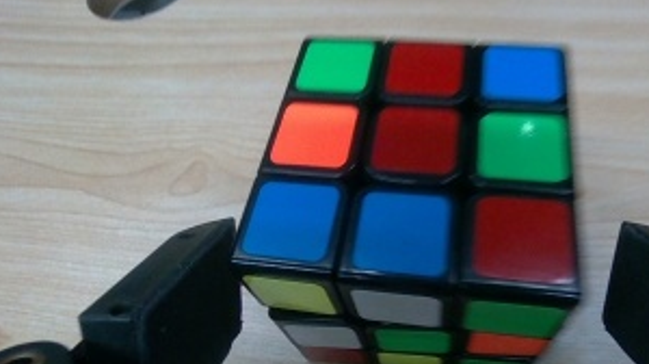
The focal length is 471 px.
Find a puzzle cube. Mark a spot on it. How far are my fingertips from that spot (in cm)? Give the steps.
Where the fingertips would meet: pixel (412, 260), depth ≈ 11.2 cm
Puzzle cube: pixel (417, 182), depth ≈ 7.7 cm
Ahead = object depth − fingertip depth = 7.7 − 11.2 = -3.5 cm
Right of the fingertips ≈ -0.2 cm
Down from the fingertips ≈ -1.5 cm
Straight-line distance = √(ahead² + right² + down²) = √((-3.5)² + (-0.2)² + (-1.5)²) = 3.8 cm
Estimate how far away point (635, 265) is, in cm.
8.7
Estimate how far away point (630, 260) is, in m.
0.089
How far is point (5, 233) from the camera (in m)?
0.154
